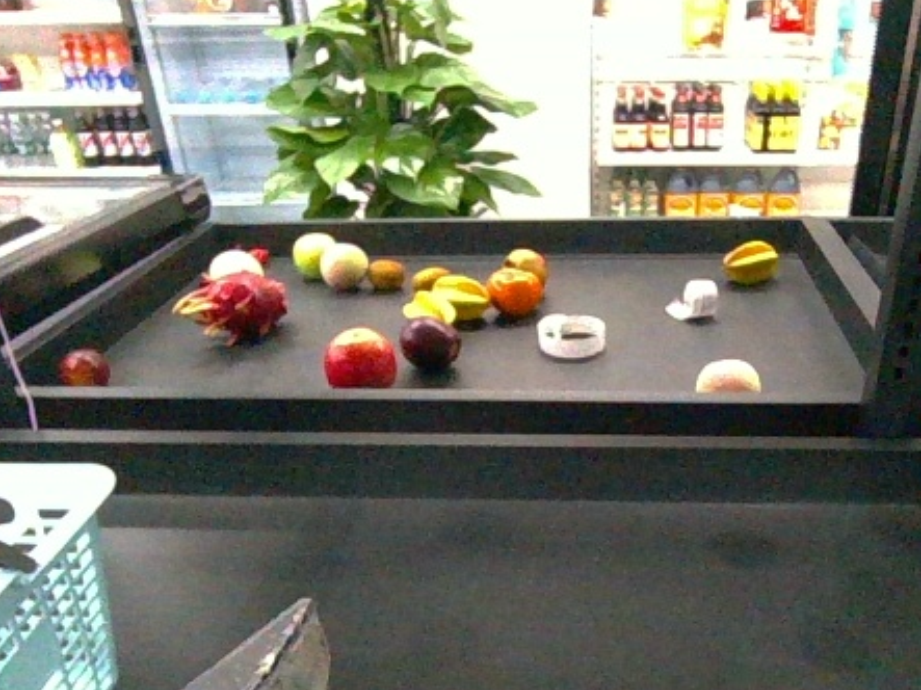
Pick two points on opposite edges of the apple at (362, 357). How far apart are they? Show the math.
Actual span ≈ 8.8 cm
Edges: (325, 357), (396, 357)
Apparent span = 396 − 325 = 71 px
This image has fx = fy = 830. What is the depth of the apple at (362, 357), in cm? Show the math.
Depth = focal length × actual span / apparent span = 830 × 8.8 / 71 = 102.9 cm
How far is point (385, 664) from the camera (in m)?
0.691
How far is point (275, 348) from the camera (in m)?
1.218
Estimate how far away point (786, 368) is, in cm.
115.2
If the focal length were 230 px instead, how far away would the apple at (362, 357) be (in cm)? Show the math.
Depth = focal length × actual span / apparent span = 230 × 8.8 / 71 = 28.5 cm
